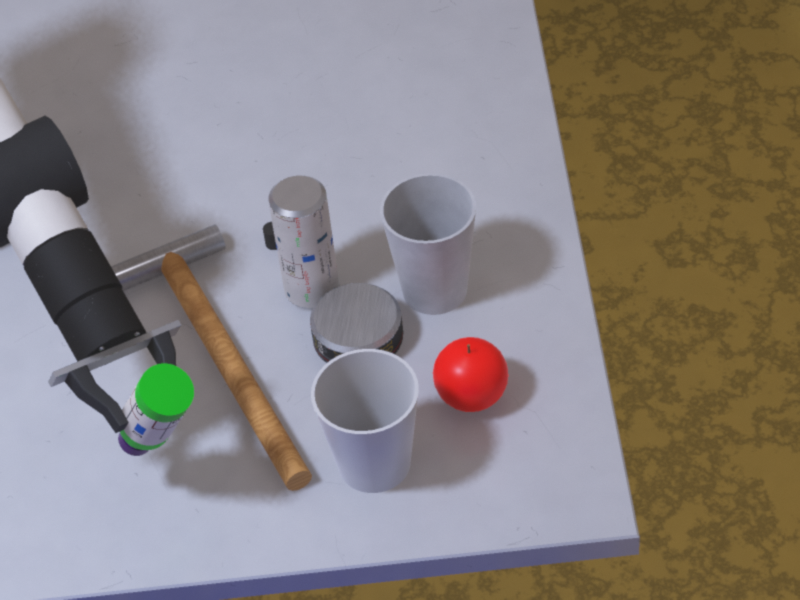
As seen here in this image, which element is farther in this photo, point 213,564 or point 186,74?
point 186,74

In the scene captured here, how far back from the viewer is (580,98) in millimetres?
3100

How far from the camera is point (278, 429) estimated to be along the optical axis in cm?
170.0

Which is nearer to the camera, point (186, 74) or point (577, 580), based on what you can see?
point (186, 74)

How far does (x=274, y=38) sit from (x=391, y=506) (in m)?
0.635

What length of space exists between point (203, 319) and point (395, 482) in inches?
10.08

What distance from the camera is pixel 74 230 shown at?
5.313ft

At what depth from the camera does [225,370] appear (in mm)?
1752

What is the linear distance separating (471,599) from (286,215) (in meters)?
0.925

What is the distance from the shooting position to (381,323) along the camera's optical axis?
1.758 meters

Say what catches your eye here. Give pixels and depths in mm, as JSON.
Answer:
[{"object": "cup", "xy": [368, 405], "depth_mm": 1690}]

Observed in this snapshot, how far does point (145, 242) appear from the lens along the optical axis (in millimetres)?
1894

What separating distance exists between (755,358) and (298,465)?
1212 mm

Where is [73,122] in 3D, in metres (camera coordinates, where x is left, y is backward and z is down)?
(0.344, -2.015, -0.187)

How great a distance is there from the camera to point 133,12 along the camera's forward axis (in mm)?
2125

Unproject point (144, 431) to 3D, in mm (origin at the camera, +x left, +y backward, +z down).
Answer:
(211, -1578, 108)

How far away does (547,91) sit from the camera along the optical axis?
6.548 feet

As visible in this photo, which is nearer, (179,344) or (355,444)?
(355,444)
